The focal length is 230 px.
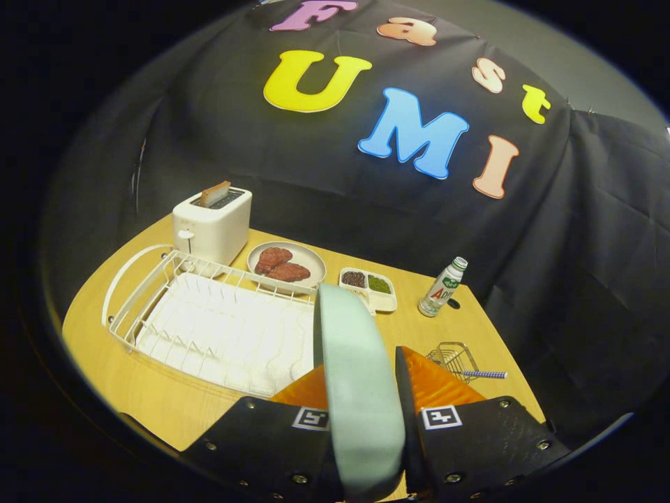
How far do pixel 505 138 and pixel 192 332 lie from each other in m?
1.222

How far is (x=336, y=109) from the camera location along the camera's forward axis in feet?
2.022

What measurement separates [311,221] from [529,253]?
0.959 metres

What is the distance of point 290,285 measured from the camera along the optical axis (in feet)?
1.535

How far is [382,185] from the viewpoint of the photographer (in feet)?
2.496

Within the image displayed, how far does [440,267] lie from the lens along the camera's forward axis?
0.928m

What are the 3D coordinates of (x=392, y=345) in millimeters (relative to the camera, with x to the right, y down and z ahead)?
(120, 239, 455)

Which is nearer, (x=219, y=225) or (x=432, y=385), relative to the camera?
(x=432, y=385)

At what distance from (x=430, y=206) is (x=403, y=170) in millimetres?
196

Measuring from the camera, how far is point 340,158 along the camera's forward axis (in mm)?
707

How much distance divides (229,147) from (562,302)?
1427 millimetres

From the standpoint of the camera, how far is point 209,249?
43.1 centimetres

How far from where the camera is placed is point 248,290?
0.482m

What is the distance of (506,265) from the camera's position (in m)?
0.866

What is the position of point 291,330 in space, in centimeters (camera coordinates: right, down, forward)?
(-9.2, 17.6, 42.1)

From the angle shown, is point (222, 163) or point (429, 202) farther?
point (429, 202)

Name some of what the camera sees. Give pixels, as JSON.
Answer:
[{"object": "wooden table", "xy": [137, 391]}]
